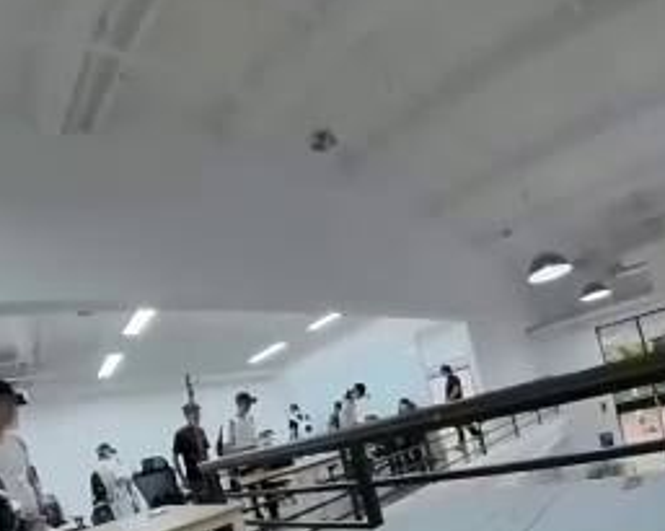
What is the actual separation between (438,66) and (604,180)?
2710mm

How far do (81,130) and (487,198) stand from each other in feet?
13.188

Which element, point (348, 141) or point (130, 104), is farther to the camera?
point (348, 141)

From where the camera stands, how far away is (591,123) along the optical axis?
3562 millimetres

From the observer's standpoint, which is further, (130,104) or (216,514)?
(130,104)

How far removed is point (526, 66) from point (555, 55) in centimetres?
25.1

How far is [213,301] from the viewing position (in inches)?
111.48

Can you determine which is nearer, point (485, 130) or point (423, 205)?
point (485, 130)

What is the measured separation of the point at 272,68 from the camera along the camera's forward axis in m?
2.931

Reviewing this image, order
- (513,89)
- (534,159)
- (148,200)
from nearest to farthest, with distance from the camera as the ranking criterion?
(148,200) → (513,89) → (534,159)

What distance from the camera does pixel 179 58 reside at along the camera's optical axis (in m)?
2.663

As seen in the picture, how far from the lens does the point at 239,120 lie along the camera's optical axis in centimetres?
327.3

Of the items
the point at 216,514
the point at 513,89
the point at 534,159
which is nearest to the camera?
the point at 216,514

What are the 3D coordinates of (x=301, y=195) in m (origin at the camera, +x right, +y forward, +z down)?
(-0.281, 3.688, -0.629)

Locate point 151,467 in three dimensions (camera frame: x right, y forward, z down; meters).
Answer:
(-1.879, 3.446, 1.857)

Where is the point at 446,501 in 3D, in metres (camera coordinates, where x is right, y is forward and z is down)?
(0.291, 0.869, 0.612)

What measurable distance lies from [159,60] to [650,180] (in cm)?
520.0

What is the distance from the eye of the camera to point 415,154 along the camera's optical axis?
3.942 metres

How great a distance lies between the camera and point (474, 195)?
4.542m

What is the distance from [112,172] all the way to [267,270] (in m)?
1.332

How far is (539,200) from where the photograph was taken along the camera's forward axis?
4.625 m

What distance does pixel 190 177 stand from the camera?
121.63 inches

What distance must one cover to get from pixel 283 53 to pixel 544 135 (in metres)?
2.630
